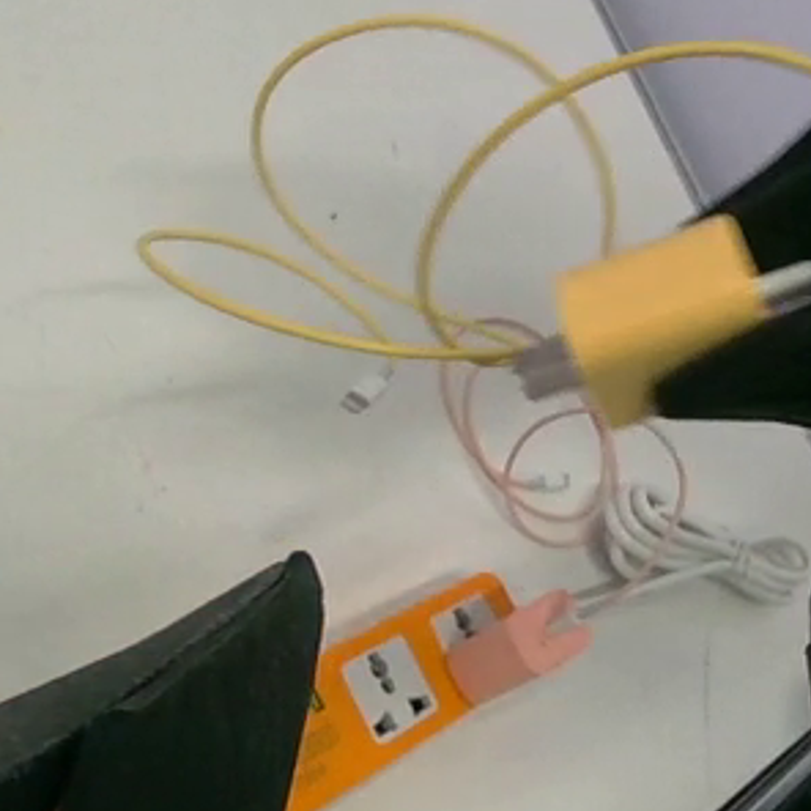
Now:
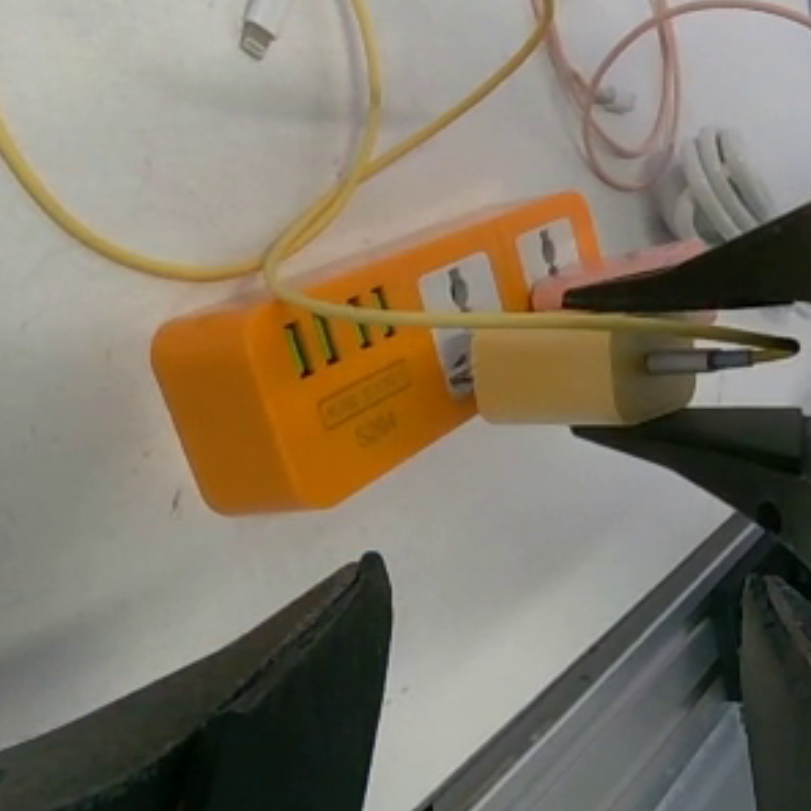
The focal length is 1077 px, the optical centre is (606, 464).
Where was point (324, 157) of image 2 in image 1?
hidden
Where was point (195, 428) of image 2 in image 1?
hidden
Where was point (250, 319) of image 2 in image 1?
hidden
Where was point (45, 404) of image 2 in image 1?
hidden
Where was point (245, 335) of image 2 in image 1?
hidden
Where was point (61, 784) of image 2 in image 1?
on the gripper
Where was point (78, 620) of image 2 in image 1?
out of view
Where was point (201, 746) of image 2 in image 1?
on the gripper
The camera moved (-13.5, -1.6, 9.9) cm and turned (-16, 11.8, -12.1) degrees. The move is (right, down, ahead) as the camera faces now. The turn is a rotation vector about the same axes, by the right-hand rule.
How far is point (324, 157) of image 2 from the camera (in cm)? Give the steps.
Match in image 1: hidden, so can't triangulate
Depth by eye ≈ 29.4 cm
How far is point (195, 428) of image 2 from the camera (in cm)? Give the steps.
Match in image 1: hidden, so can't triangulate
Depth by eye ≈ 24.5 cm
